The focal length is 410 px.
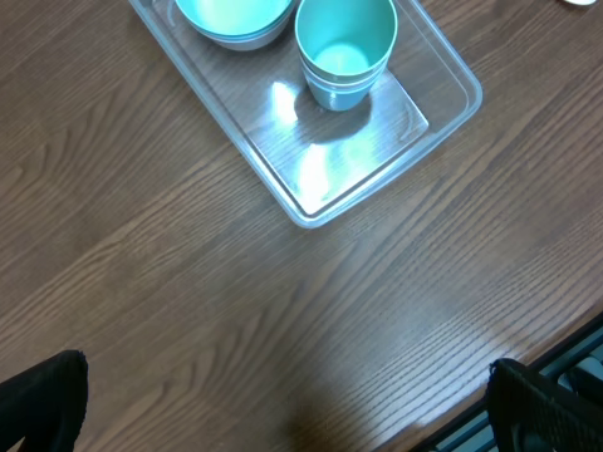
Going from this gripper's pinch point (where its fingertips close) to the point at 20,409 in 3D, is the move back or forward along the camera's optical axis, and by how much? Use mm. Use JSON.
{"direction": "back", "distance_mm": 25}

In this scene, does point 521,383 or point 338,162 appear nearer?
point 521,383

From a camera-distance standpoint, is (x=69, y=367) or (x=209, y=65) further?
(x=209, y=65)

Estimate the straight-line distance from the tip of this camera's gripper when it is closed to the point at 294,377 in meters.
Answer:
0.351

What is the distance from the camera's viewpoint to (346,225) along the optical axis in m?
0.425

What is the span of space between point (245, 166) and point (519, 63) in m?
0.301

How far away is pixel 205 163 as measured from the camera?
42.9 centimetres

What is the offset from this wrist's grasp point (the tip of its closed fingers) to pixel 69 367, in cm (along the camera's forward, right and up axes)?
(-0.9, -4.6, 0.3)

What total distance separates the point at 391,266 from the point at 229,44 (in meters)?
0.271

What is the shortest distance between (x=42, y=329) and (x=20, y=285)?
0.053 metres

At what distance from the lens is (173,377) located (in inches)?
16.82

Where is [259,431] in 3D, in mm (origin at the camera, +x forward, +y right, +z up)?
(424, -44, -215)

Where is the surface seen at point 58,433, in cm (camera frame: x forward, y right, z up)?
(8.2, -5.0, -4.3)

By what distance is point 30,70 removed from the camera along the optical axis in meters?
0.435

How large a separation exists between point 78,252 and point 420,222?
0.364m

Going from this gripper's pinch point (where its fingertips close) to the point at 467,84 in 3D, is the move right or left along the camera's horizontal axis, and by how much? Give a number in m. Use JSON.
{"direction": "right", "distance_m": 0.135}

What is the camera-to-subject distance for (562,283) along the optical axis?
418 millimetres

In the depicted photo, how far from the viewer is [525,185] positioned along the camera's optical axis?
42.0 centimetres

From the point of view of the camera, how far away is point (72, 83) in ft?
1.423

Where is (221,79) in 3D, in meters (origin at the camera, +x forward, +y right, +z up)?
(0.429, -0.085, 0.155)

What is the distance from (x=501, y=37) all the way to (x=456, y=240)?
0.215 metres

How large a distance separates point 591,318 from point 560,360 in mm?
58

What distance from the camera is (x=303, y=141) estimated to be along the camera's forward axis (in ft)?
1.400

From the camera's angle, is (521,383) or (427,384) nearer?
(521,383)

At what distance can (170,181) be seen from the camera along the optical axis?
430 millimetres
